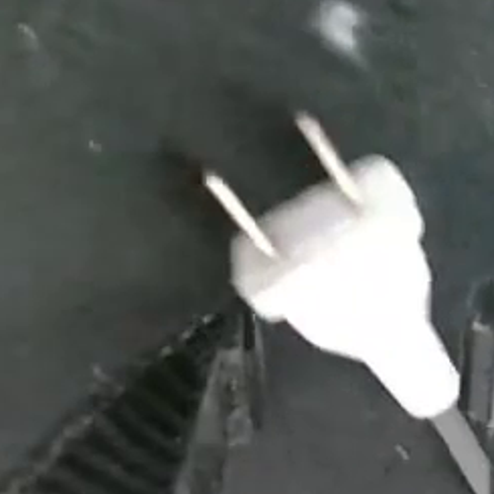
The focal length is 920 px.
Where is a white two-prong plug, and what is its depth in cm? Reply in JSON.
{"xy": [333, 266], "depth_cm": 11.6}
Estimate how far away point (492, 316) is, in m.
0.122
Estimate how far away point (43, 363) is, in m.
0.130
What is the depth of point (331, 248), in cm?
11.6
